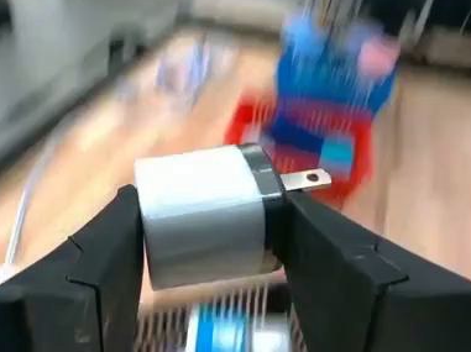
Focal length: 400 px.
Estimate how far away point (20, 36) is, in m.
2.725
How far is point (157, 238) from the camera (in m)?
0.089
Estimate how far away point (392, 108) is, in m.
0.582
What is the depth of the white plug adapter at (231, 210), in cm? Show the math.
True size ≈ 3.2 cm
Edges: (221, 148), (242, 277)
Size in the image = √((242 − 221)² + (277 − 148)²) = 131 px
Depth = focal length × true size ÷ size in the image = 400 × 3.2 ÷ 131 = 9.8 cm
